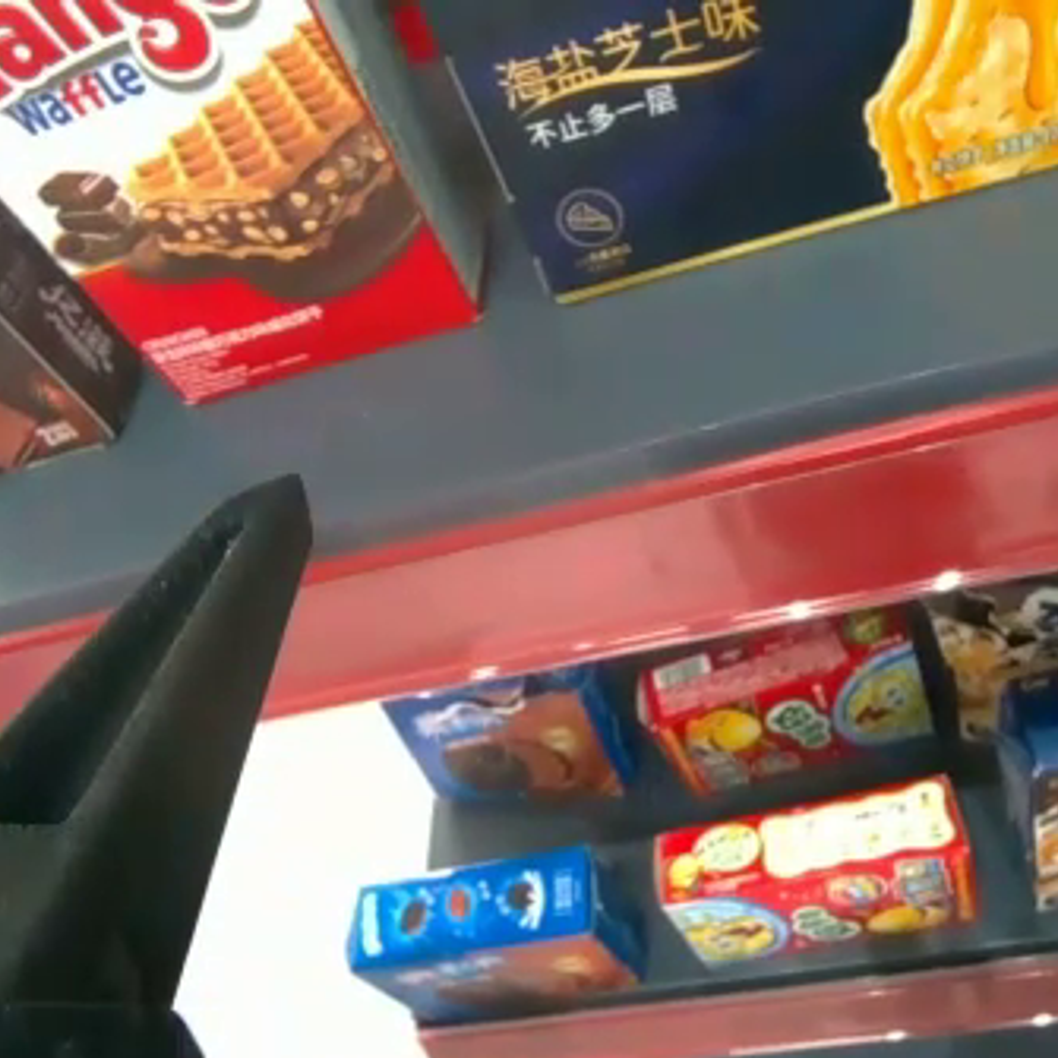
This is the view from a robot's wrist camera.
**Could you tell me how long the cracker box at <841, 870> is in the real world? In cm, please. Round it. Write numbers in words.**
fourteen centimetres

